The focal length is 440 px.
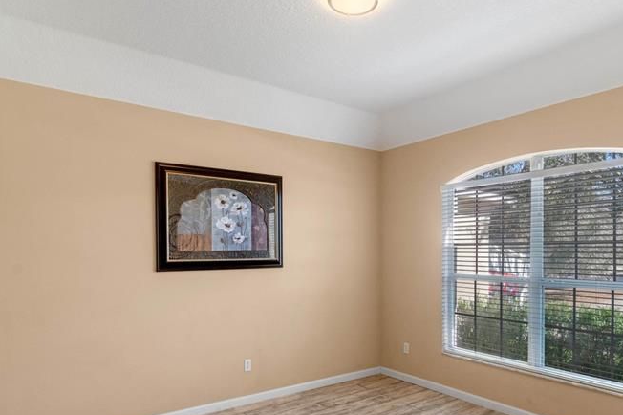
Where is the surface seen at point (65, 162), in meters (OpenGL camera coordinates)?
(-1.74, 0.31, -3.25)

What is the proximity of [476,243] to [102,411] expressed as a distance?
3.42 m

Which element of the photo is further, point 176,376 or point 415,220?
point 415,220

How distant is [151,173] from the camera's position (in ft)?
11.7

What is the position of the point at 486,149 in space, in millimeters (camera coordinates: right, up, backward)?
(1576, 504, -3870)

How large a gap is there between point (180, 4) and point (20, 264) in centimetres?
200

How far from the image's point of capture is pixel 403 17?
9.31ft

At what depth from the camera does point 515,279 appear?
364 cm

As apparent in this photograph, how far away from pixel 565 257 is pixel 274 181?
2.57 metres

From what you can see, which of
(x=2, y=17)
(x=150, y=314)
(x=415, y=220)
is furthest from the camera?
(x=415, y=220)

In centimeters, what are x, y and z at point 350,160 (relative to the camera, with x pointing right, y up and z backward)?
(43, 50, -478)

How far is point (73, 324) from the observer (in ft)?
10.4

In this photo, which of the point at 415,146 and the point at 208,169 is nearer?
the point at 208,169

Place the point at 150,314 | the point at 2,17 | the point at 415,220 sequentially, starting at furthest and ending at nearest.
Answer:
the point at 415,220 → the point at 150,314 → the point at 2,17

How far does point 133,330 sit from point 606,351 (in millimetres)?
3577

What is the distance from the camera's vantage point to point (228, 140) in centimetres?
398

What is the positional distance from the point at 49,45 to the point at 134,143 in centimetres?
80

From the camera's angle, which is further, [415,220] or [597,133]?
[415,220]

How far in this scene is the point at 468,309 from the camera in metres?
4.03

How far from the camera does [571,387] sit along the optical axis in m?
3.08

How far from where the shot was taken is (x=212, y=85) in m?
3.78

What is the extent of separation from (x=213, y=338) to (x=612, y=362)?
315cm

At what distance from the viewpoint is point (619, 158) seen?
302 centimetres
